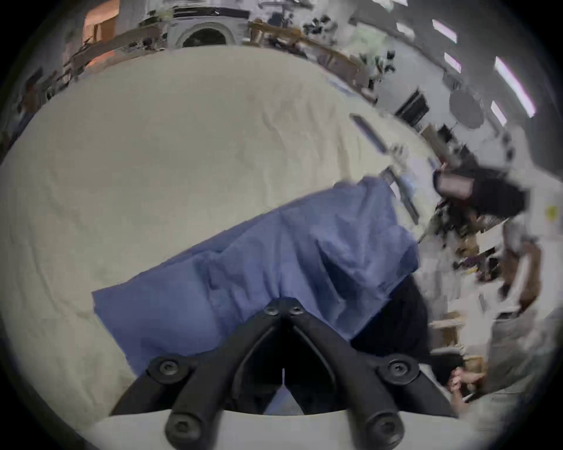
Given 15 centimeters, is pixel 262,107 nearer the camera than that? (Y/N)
N.
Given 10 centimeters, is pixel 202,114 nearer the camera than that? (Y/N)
N.
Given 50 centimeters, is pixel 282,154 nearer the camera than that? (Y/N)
Y.
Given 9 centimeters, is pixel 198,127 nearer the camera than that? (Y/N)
N.
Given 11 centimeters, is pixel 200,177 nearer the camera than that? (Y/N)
N.
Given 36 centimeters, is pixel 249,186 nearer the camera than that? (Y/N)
Y.
